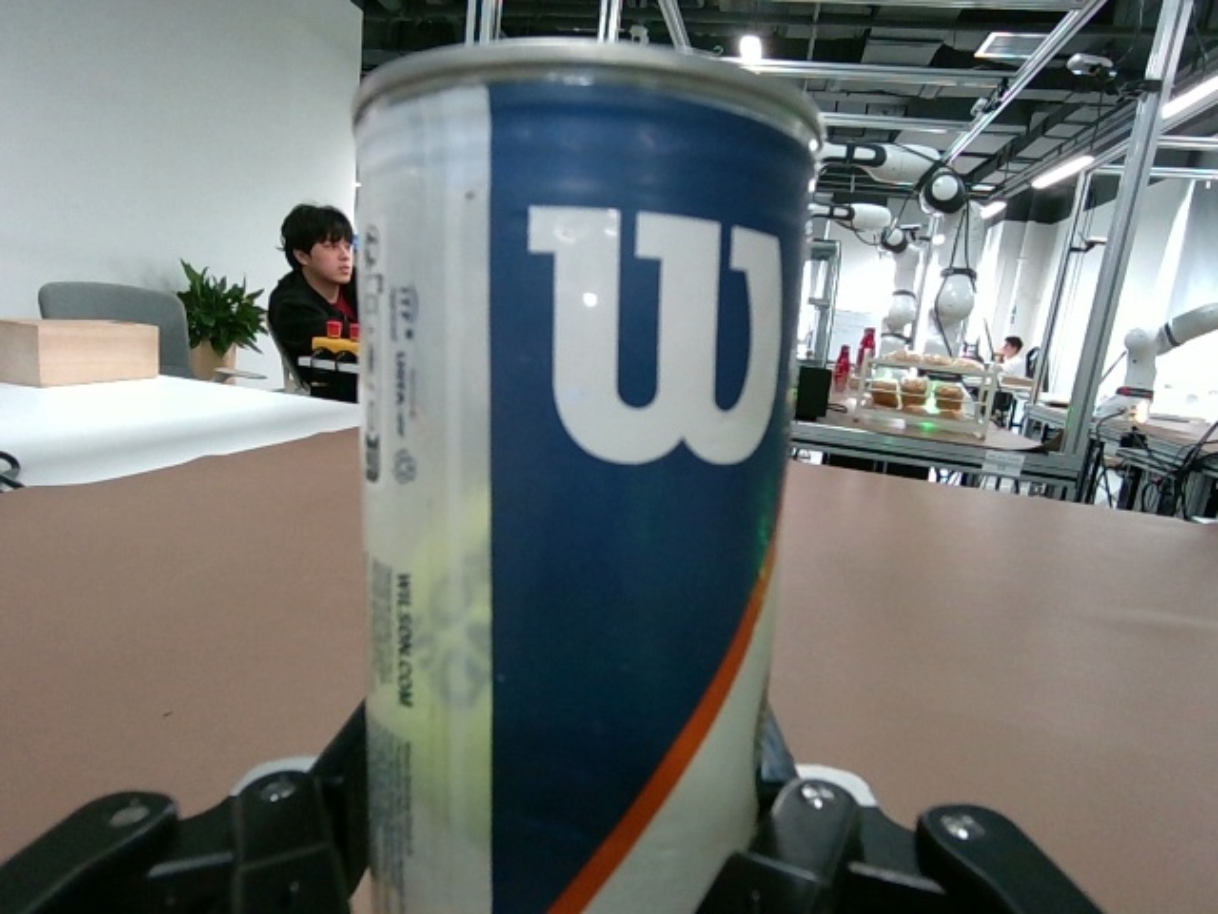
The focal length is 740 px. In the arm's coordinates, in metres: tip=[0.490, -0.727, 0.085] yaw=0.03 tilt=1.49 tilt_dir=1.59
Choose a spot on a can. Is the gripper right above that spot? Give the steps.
Can: pixel (589, 496)
Going straight down, the gripper lands: below the picture
Offset right in the picture ≈ 0.000 m
Offset up in the picture ≈ -0.070 m (measured in the arm's xy plane; from this camera angle, the point appears above the landing spot)
Picture right, in the arm's axes = (cos(yaw), sin(yaw)) = (cos(0.03), sin(0.03)) = (1.000, 0.030)
Picture up, in the arm's axes = (-sin(yaw), cos(yaw)) = (-0.030, 1.000)
Move = offset right × picture right + offset up × picture up = 0.000 × (1.000, 0.030) + (-0.070) × (-0.030, 1.000) = (0.002, -0.070) m
Goal = tip + move = (0.490, -0.727) + (0.002, -0.070) = (0.492, -0.797) m
Distance to move = √(0.002² + (-0.070)²) = 0.070 m
Lined up (within 0.02 m)? 0.070 ≥ 0.02, so no
